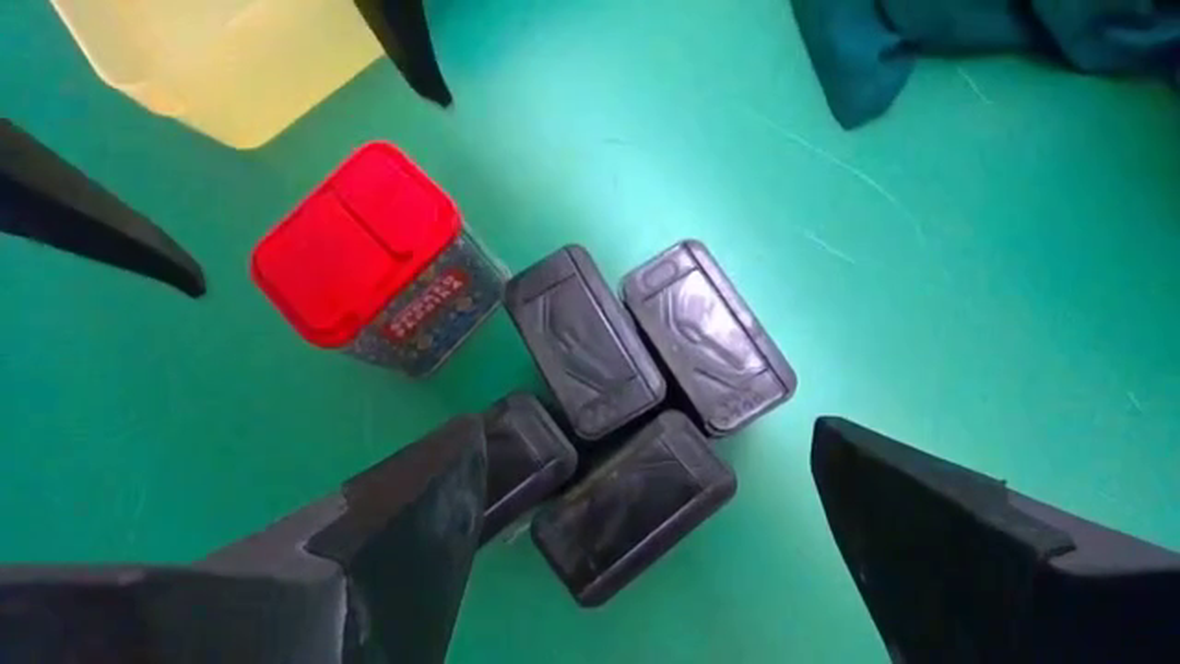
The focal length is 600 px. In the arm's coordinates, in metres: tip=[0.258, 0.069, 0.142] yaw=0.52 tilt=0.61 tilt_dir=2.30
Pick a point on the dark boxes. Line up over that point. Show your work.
Dark boxes: at (627, 406)
Where the gripper would land: (663, 453)
Offset right in the picture ≈ -0.011 m
Offset up in the picture ≈ 0.013 m
Picture right, in the arm's axes = (cos(yaw), sin(yaw)) = (cos(0.52), sin(0.52)) = (0.868, 0.497)
Picture up, in the arm's axes = (-sin(yaw), cos(yaw)) = (-0.497, 0.868)
Move = offset right · picture right + offset up · picture up = -0.011 · (0.868, 0.497) + 0.013 · (-0.497, 0.868) = (-0.016, 0.006) m
New position = tip + move = (0.258, 0.069) + (-0.016, 0.006) = (0.242, 0.075) m
Distance to move = √((-0.016)² + 0.006²) = 0.017 m
Lined up before the move (within 0.02 m)? 0.017 < 0.02, so yes
